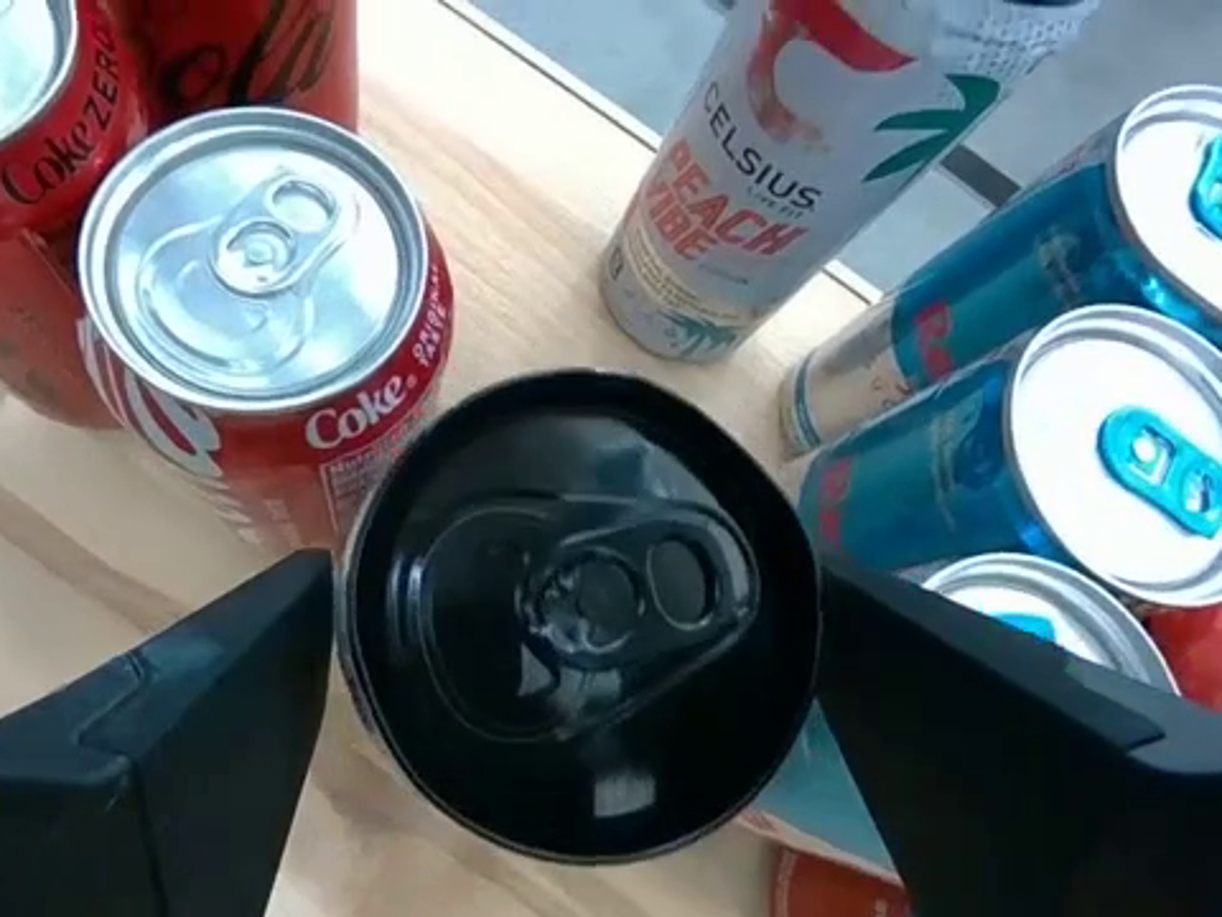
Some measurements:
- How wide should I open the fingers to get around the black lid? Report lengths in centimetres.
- ~5.4 centimetres
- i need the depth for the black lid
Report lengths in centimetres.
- ~9.4 centimetres
